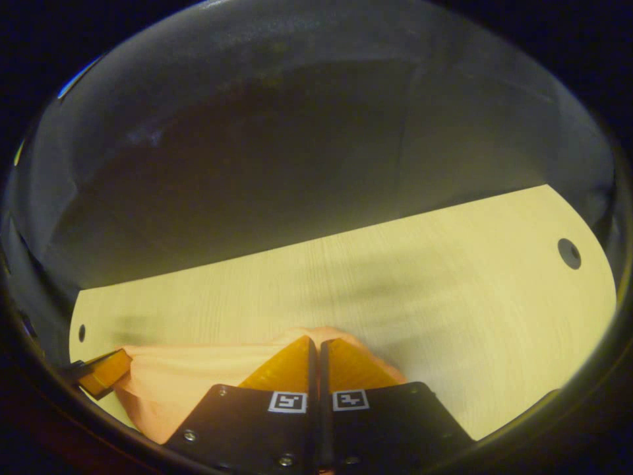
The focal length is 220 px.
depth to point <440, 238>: 0.222 m
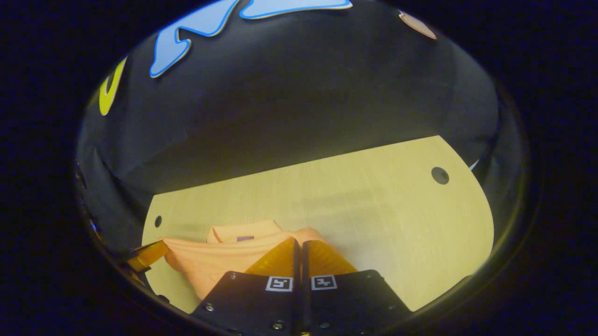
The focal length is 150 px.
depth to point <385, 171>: 0.291 m
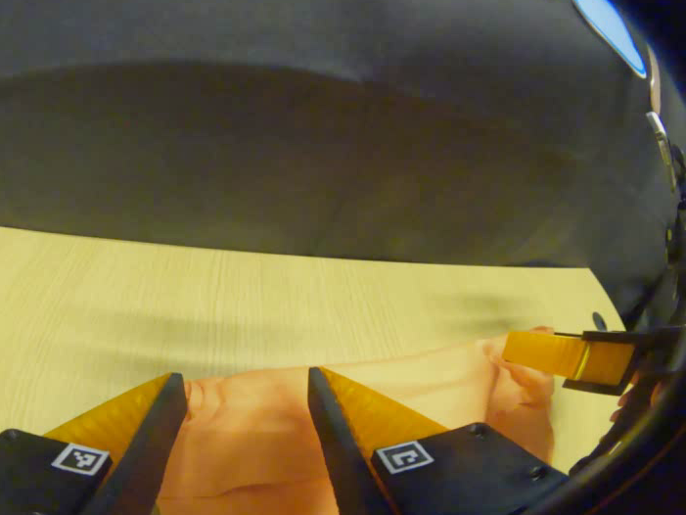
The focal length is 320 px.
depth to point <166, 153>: 0.236 m
